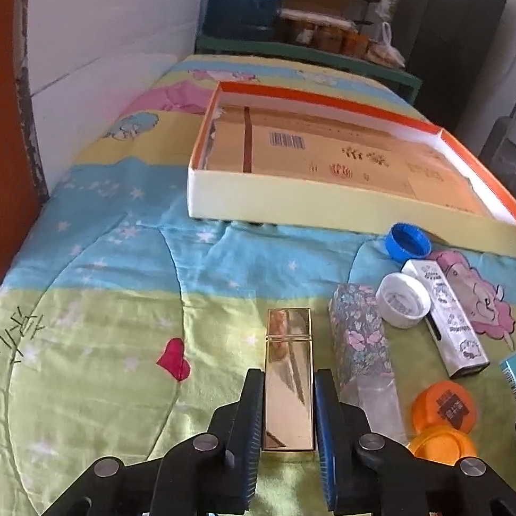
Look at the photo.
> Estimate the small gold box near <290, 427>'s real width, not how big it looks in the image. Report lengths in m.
Around 0.017 m
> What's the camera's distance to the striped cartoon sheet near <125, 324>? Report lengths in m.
Around 0.135 m
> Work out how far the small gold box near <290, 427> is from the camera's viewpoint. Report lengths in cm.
Around 10.4 cm
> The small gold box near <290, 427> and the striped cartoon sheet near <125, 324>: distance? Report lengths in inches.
Around 3.4 in
